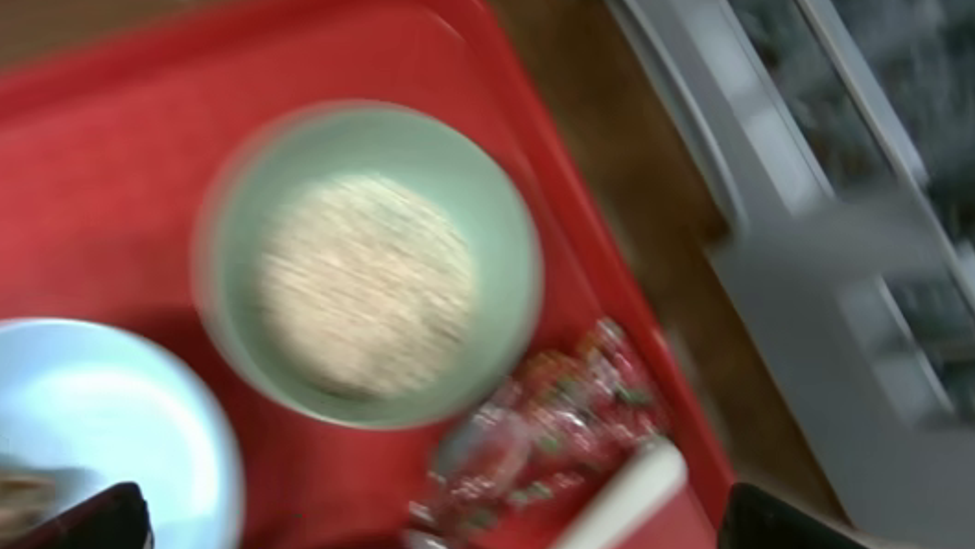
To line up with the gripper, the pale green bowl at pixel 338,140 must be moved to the right in this image.
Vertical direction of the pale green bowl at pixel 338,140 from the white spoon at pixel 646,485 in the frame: up
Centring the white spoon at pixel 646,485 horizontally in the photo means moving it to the left.
